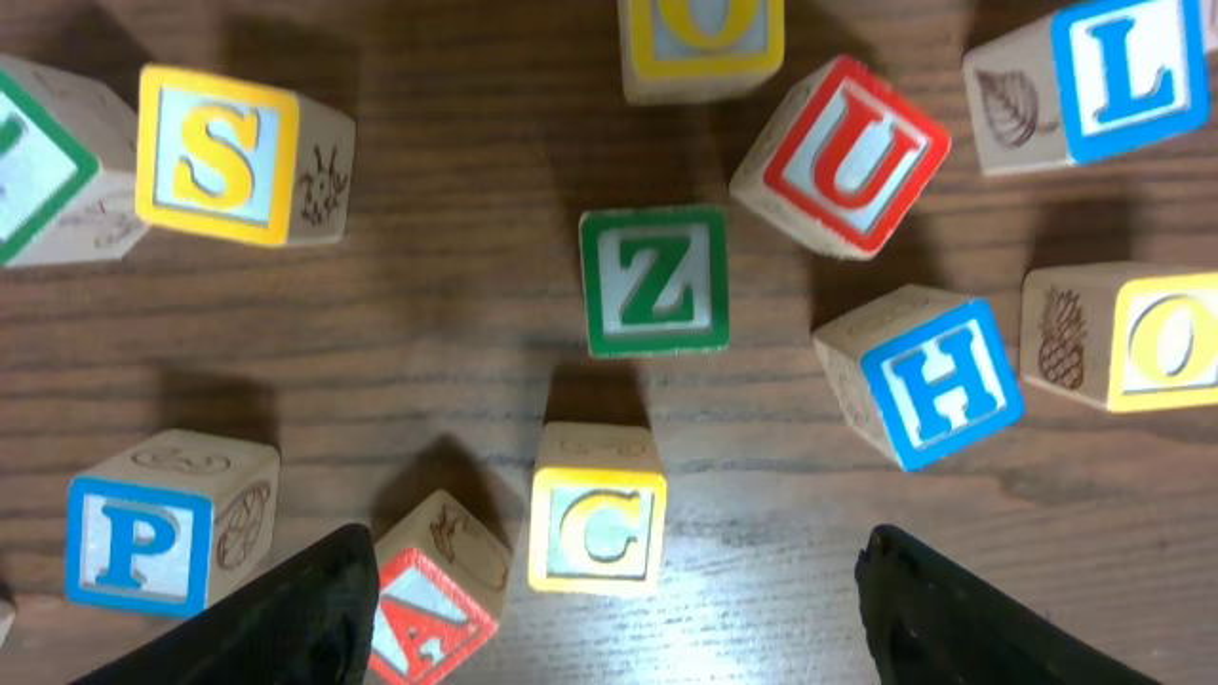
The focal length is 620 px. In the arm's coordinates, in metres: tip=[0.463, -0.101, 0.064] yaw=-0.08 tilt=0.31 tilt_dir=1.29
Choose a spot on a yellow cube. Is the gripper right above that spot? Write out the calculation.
Yellow cube: at (598, 478)
Going straight down, the gripper lands at: (597, 469)
Error right in the image: about 0.000 m
Error up in the image: about -0.002 m
Image right, in the arm's axes = (cos(yaw), sin(yaw)) = (cos(-0.08), sin(-0.08)) = (0.997, -0.080)
Image up, in the arm's axes = (-sin(yaw), cos(yaw)) = (0.080, 0.997)
Move = error right * image right + error up * image up = 0.000 * (0.997, -0.080) + (-0.002) * (0.080, 0.997) = (0.000, -0.002) m
New position = tip + move = (0.463, -0.101) + (0.000, -0.002) = (0.463, -0.103) m
Distance to move = sqrt(0.000^2 + (-0.002)^2) = 0.002 m
Lined up (within 0.02 m)? 0.002 < 0.02, so yes
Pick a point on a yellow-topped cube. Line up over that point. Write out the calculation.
Yellow-topped cube: at (248, 149)
Going straight down, the gripper lands at: (597, 469)
Error right in the image: about -0.069 m
Error up in the image: about 0.067 m
Image right, in the arm's axes = (cos(yaw), sin(yaw)) = (cos(-0.08), sin(-0.08)) = (0.997, -0.080)
Image up, in the arm's axes = (-sin(yaw), cos(yaw)) = (0.080, 0.997)
Move = error right * image right + error up * image up = -0.069 * (0.997, -0.080) + 0.067 * (0.080, 0.997) = (-0.063, 0.072) m
New position = tip + move = (0.463, -0.101) + (-0.063, 0.072) = (0.400, -0.029) m
Distance to move = sqrt((-0.063)^2 + 0.072^2) = 0.096 m
Lined up to begin with (within 0.02 m)? 0.096 >= 0.02, so no
